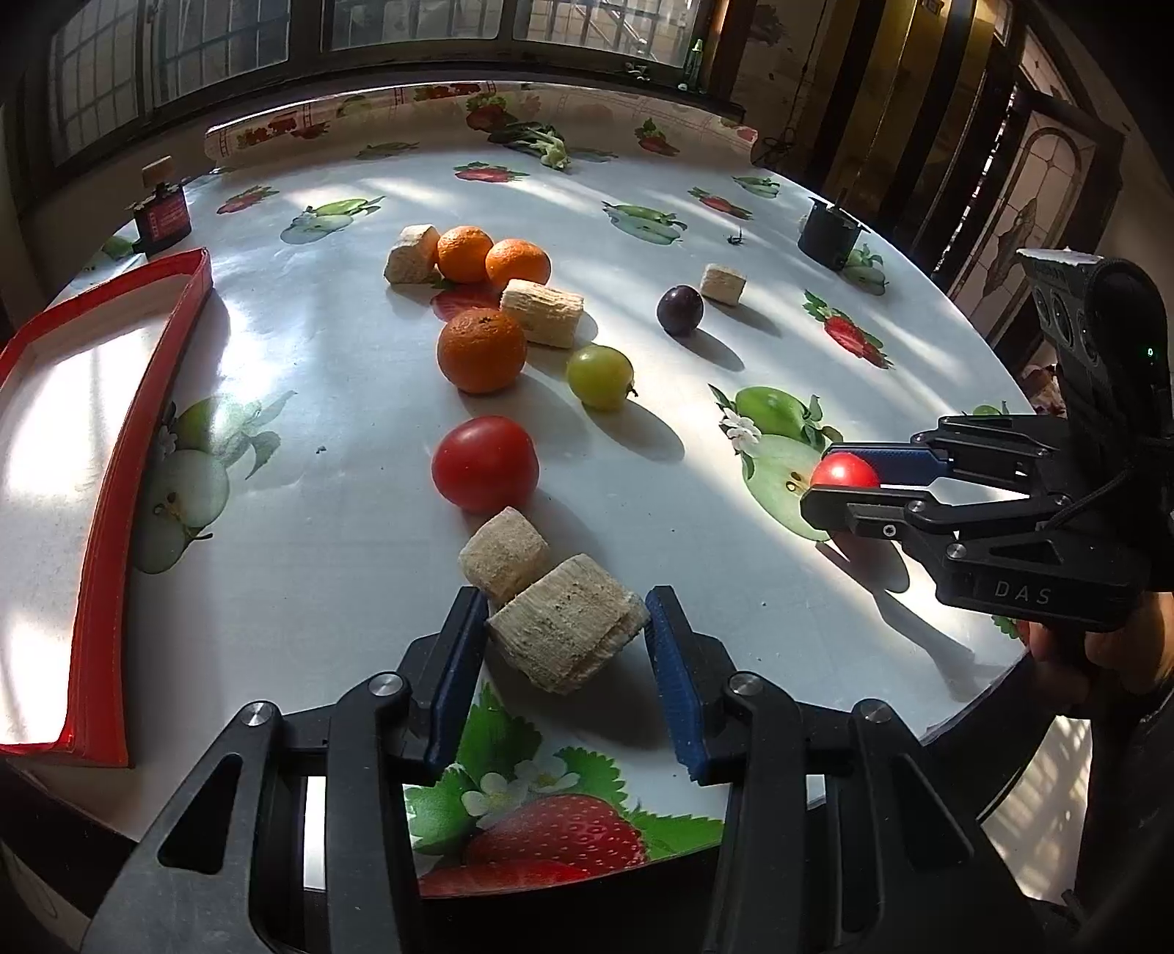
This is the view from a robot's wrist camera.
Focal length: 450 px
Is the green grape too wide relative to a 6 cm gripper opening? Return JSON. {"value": false}
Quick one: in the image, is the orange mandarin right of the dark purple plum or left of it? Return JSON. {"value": "left"}
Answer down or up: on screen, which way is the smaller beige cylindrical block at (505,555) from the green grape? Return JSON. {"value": "down"}
